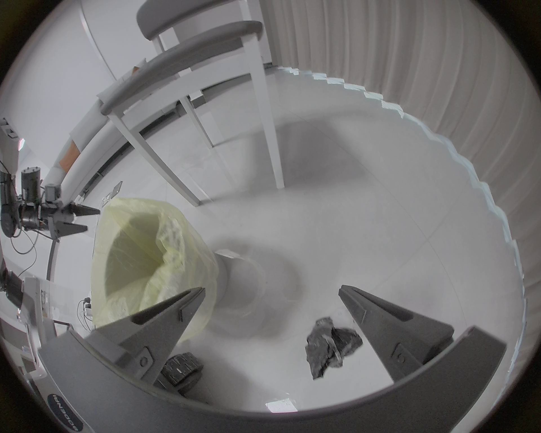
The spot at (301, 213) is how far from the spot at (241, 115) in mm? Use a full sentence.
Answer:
A string stretched from the spot at (241, 115) to the spot at (301, 213) would measure 827 mm.
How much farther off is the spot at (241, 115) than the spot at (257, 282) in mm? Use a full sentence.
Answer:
Depth-wise, the spot at (241, 115) exceeds the spot at (257, 282) by 473 mm.
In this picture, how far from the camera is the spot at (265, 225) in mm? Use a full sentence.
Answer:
The estimated depth of the spot at (265, 225) from the camera is 442 mm.
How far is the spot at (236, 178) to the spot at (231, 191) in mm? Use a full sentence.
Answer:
The vector from the spot at (236, 178) to the spot at (231, 191) has a length of 65 mm.
